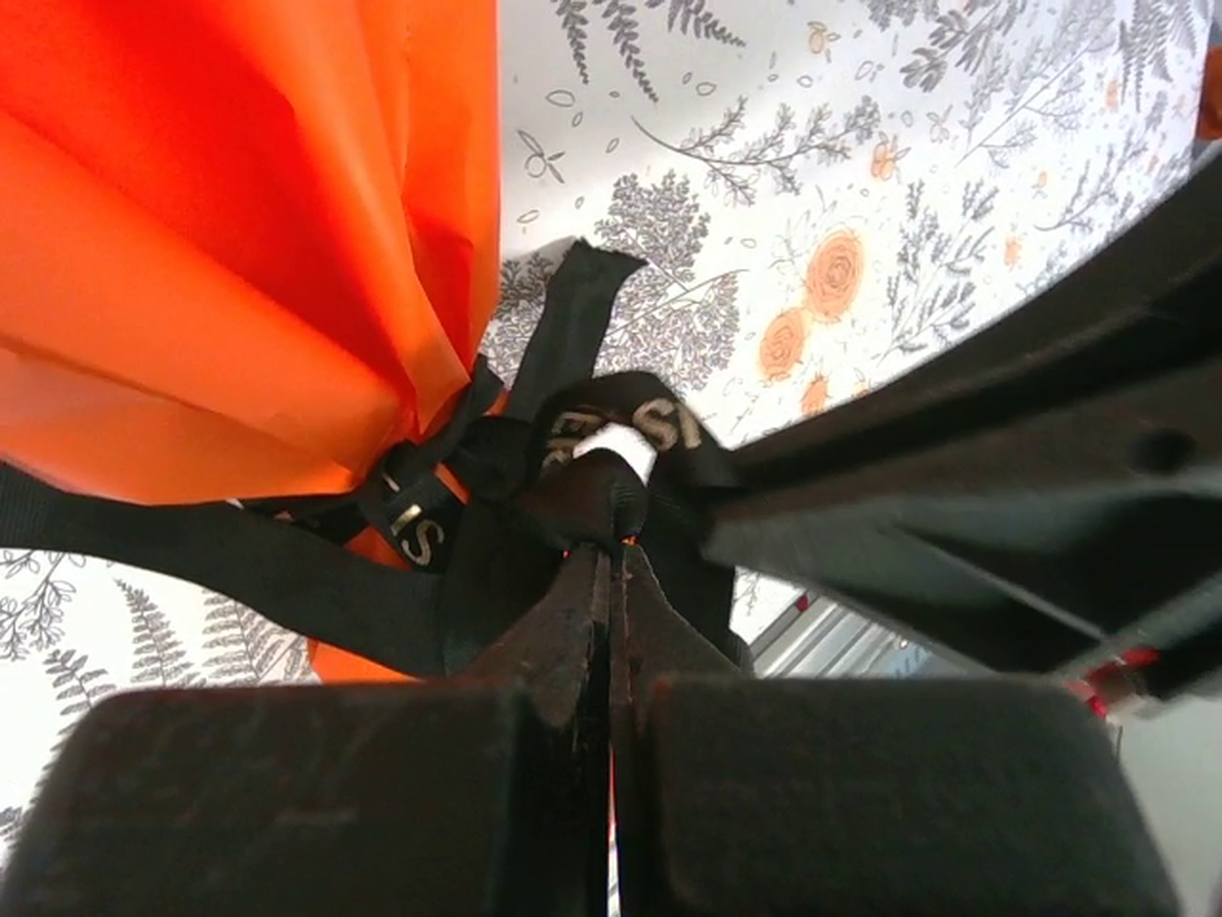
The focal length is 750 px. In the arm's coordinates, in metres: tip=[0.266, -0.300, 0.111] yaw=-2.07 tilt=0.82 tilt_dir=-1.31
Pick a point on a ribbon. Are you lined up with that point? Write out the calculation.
Ribbon: pixel (573, 430)
Going straight down, the gripper lands at: (405, 432)
Error right in the image ≈ 0.002 m
Error up in the image ≈ 0.021 m
Image right, in the arm's axes = (cos(yaw), sin(yaw)) = (cos(-2.07), sin(-2.07)) = (-0.479, -0.878)
Image up, in the arm's axes = (-sin(yaw), cos(yaw)) = (0.878, -0.479)
Move = error right × image right + error up × image up = 0.002 × (-0.479, -0.878) + 0.021 × (0.878, -0.479) = (0.017, -0.012) m
New position = tip + move = (0.266, -0.300) + (0.017, -0.012) = (0.283, -0.312) m
Distance to move = √(0.017² + (-0.012)²) = 0.021 m
Lined up (within 0.02 m)? 0.021 ≥ 0.02, so no
